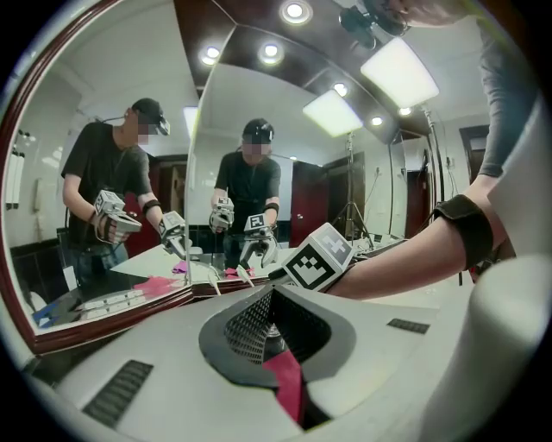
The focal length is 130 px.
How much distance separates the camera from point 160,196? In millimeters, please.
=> about 1663 millimeters
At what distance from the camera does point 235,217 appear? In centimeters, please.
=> about 91.8 centimeters
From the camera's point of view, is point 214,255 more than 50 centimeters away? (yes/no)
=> yes
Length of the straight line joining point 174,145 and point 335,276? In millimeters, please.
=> about 2508 millimeters
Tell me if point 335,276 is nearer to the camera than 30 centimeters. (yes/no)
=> yes
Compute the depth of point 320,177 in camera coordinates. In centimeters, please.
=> about 209.9 centimeters
